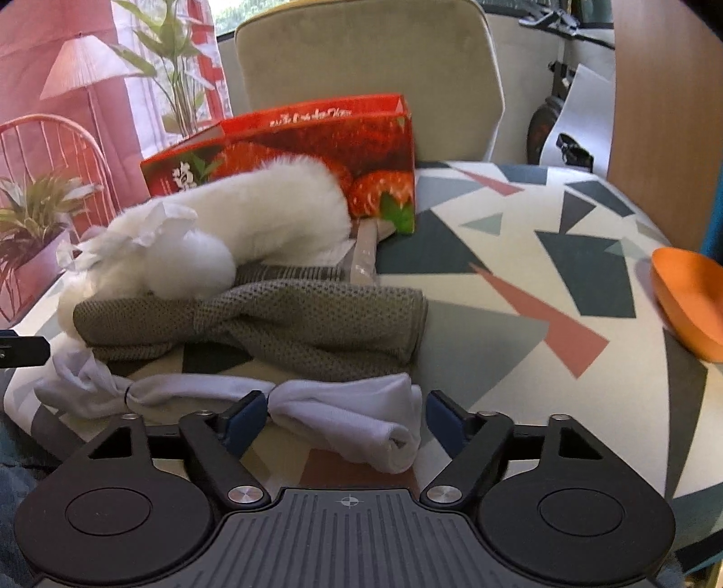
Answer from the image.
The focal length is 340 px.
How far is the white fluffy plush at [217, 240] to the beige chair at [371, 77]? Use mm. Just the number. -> 399
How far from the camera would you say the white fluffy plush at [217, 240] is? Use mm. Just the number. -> 232
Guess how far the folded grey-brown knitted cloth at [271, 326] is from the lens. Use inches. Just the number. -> 8.5
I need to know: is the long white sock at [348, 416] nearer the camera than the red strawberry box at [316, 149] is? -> Yes
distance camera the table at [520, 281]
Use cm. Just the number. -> 26.5
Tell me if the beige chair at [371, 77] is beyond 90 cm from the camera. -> No
